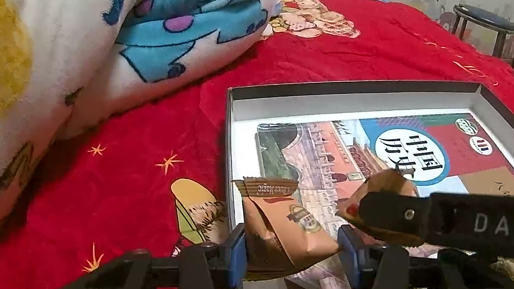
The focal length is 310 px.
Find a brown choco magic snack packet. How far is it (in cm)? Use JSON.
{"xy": [287, 240], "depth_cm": 12.9}
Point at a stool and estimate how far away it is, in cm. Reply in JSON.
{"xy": [479, 16], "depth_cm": 102.9}
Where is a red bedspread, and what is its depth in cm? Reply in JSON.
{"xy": [99, 198], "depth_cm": 22.1}
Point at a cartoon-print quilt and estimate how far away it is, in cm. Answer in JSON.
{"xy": [99, 1], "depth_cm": 20.3}
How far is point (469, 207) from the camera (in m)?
0.08
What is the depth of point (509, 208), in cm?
7.2
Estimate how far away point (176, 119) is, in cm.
31.8
